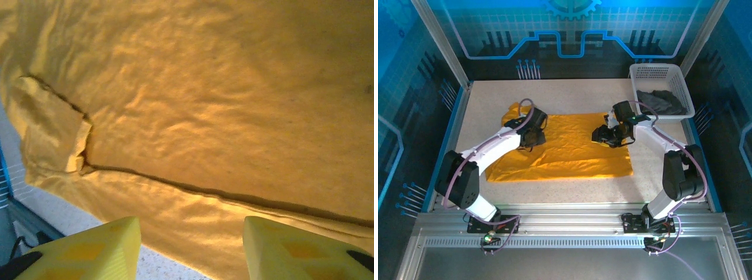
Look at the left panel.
**Tell me the distance between the camera and the cloth at (222, 87). Measure in centimeters. Roughly is fine. Leave out the unit.**
17

**Estimate the real-world distance between the cloth at (222, 87) and the point at (185, 109). Measure in centimeters. Roughly is fine. Leave out the unit.**
4

**How far into the scene is the point at (185, 109), counting from the camera, in centimeters? Roughly is fine. Leave out the unit.**
20

**Camera-to-point at (286, 234) range, in centimeters? Roughly is fine. Leave out the unit.**
7

**How far does the point at (237, 204) sit from the point at (156, 51), in centimeters? Roughly is fine. Leave out the unit.**
15

